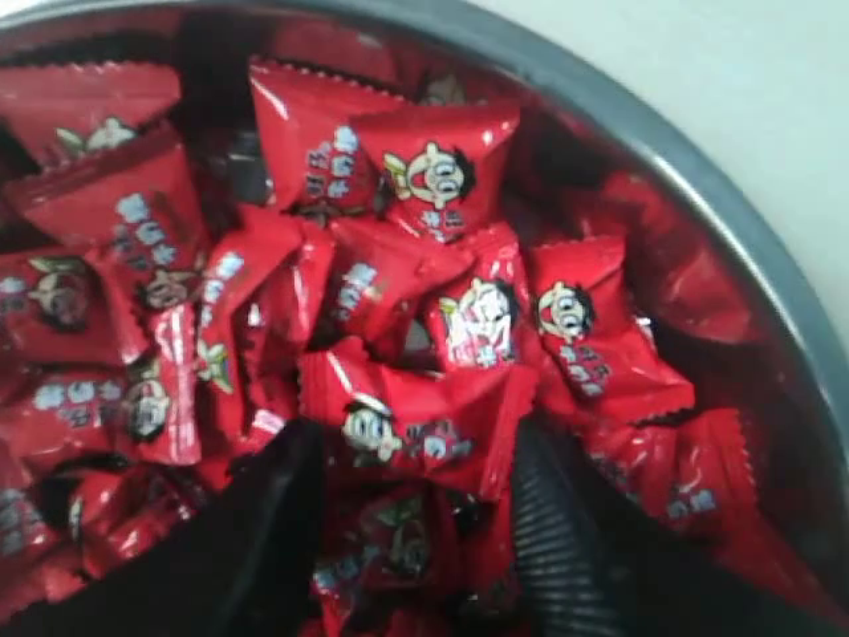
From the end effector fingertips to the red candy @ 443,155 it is 2 inches.
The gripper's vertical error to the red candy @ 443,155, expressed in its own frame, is 2 inches up.
